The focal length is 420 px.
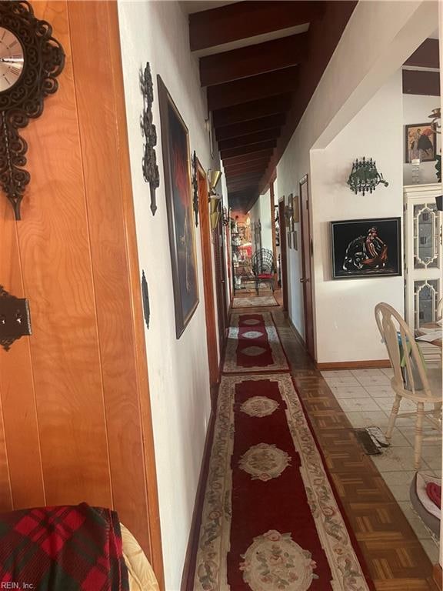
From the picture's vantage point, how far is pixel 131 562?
906 mm

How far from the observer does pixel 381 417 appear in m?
3.16

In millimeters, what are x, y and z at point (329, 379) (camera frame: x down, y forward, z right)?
(814, 4055, 1044)

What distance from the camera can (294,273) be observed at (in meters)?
5.99

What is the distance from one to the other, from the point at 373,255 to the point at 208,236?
1717mm

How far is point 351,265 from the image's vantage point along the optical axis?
4.20 m

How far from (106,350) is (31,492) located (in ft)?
1.59

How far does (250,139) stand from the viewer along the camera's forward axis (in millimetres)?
6480

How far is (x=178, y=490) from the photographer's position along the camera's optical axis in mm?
1726

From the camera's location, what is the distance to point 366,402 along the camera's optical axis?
3441 millimetres

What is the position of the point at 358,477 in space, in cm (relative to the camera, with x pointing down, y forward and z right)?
(104, 240, 78)

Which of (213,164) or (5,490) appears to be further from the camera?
(213,164)

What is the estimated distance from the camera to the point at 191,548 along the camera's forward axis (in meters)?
1.88

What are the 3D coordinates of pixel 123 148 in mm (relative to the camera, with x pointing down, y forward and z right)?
(-393, 1120, -262)

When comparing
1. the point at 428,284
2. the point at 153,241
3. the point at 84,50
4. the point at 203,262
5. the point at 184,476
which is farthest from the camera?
the point at 428,284

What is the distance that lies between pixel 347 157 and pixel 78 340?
3.68 m

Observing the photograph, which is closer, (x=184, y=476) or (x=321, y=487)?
(x=184, y=476)

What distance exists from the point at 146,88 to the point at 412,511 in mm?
2237

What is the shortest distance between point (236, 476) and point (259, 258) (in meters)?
11.5

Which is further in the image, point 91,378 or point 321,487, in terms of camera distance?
point 321,487

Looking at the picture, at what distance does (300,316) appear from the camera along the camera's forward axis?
221 inches

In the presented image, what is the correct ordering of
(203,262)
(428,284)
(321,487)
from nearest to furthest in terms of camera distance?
(321,487)
(203,262)
(428,284)

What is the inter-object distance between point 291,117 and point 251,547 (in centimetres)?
460
